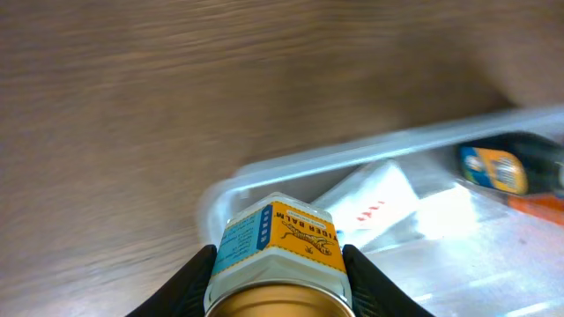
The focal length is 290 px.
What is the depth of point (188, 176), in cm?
24.8
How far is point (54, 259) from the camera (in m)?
0.243
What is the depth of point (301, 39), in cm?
24.4
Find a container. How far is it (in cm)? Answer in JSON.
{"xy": [278, 246], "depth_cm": 7.6}
